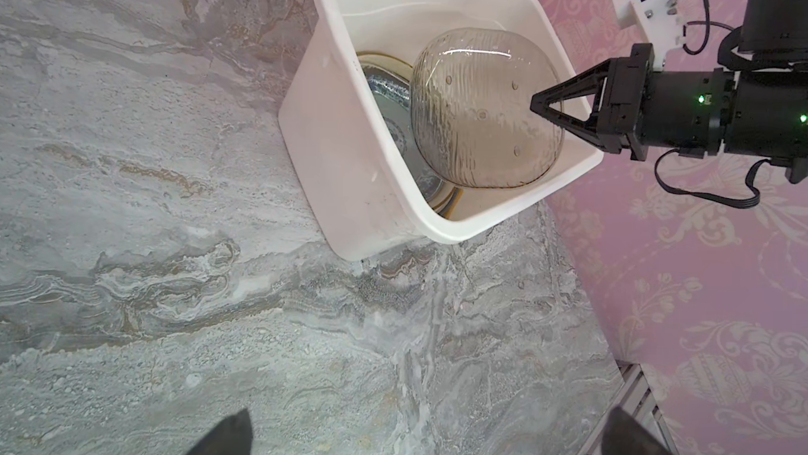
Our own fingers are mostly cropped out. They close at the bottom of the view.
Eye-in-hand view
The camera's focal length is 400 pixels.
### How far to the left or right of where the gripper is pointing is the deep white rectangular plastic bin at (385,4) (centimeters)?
Left by 3.4 centimeters

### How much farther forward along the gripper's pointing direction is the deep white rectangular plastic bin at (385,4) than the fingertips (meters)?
About 0.360 meters

